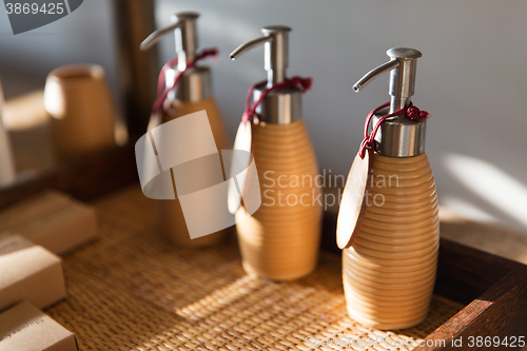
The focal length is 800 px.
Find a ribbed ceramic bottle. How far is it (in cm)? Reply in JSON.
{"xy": [392, 210], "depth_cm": 53.7}
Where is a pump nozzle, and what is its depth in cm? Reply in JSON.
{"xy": [396, 76], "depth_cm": 52.6}
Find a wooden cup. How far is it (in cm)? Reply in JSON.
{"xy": [79, 110], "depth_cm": 77.8}
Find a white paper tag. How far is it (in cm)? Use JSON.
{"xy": [354, 200], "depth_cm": 54.7}
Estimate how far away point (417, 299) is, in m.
0.563
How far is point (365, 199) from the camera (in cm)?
54.0
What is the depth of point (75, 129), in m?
0.785
